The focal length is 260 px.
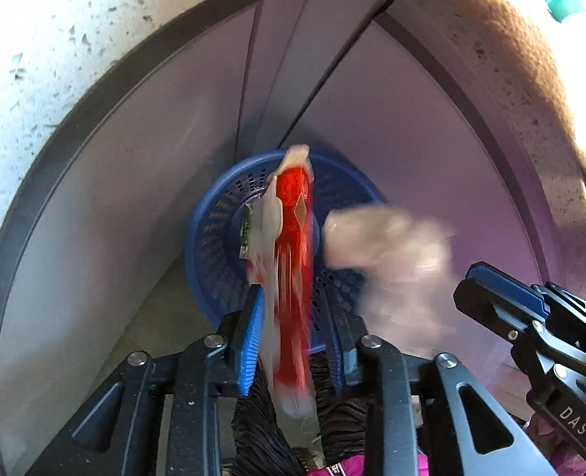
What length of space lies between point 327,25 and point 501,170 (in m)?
0.17

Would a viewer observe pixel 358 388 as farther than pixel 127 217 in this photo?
No

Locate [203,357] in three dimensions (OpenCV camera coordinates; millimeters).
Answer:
(-26, 35, 65)

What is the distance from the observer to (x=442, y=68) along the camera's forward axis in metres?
0.11

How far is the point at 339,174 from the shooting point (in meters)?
0.28

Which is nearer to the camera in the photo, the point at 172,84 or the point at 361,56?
the point at 172,84

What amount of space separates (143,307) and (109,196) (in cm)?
57.7

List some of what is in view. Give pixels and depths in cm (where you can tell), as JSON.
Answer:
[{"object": "red wrapper", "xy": [293, 231]}, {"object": "blue basket", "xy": [215, 231]}, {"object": "grey cabinet", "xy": [132, 166], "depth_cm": 15.5}]

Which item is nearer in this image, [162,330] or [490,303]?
[490,303]

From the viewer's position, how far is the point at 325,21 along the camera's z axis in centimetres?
14.4

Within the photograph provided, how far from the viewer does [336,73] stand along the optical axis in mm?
196

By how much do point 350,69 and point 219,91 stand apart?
0.12 meters

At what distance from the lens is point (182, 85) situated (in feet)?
0.44

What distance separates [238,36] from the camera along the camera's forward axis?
0.13 meters

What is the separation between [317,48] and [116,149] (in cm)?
18.4

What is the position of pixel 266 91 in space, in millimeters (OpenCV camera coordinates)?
(-33, -184, 284)

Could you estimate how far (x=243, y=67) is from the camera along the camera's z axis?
0.612 feet

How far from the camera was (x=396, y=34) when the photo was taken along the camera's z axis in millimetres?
112
